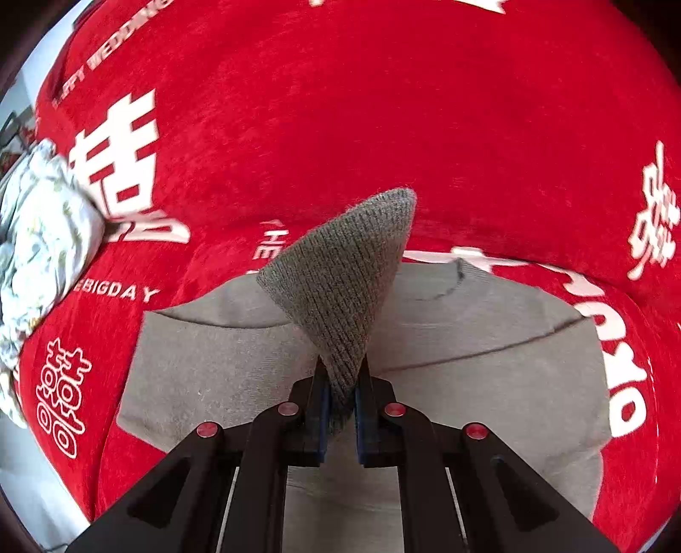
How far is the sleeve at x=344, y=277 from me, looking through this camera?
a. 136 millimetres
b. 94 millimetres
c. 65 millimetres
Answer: b.
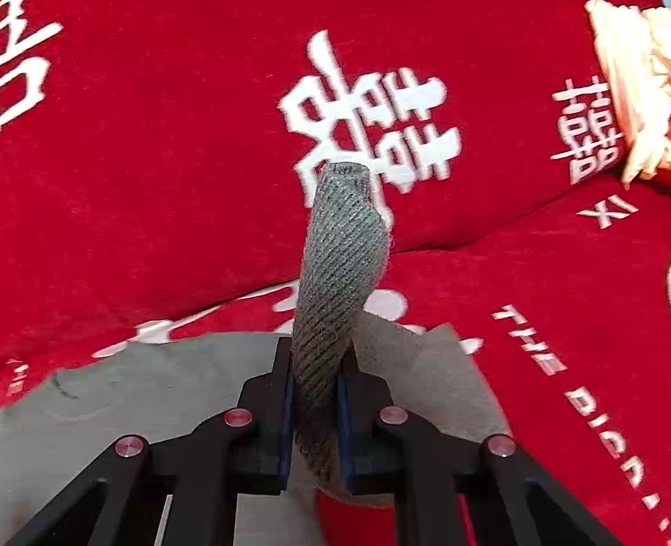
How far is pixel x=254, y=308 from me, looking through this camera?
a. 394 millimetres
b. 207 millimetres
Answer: a.
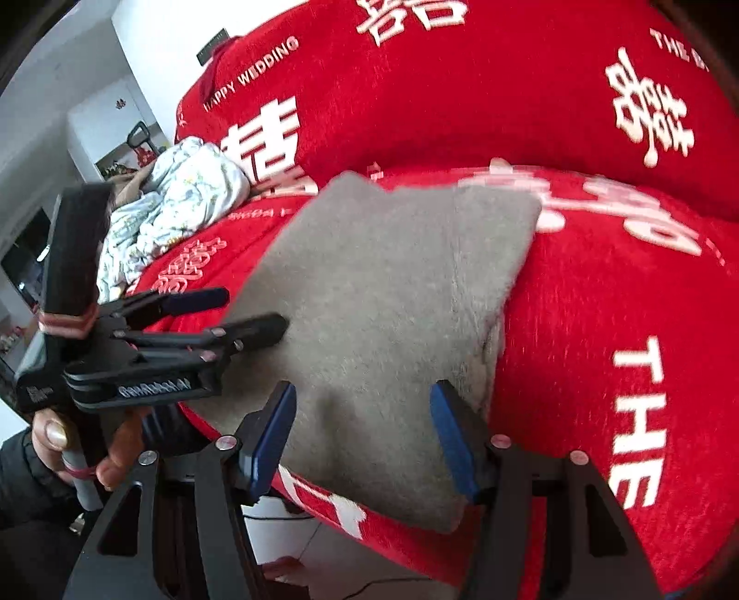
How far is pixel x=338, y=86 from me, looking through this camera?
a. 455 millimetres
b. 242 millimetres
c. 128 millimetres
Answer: a.
